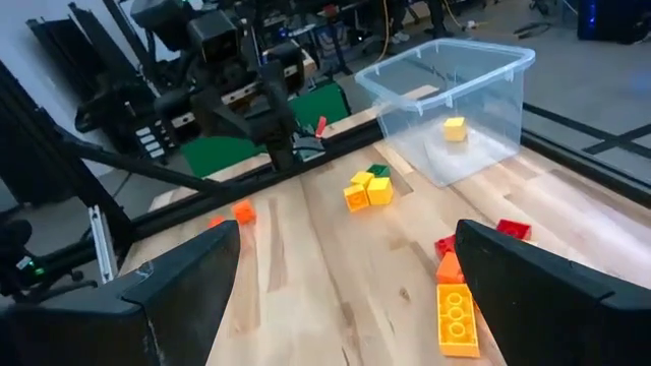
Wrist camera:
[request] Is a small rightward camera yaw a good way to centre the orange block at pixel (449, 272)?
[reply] Yes
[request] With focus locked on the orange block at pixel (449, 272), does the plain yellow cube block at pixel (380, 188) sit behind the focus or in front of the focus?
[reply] Behind the focus
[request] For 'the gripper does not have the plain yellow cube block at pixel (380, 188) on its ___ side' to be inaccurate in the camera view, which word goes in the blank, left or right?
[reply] Right
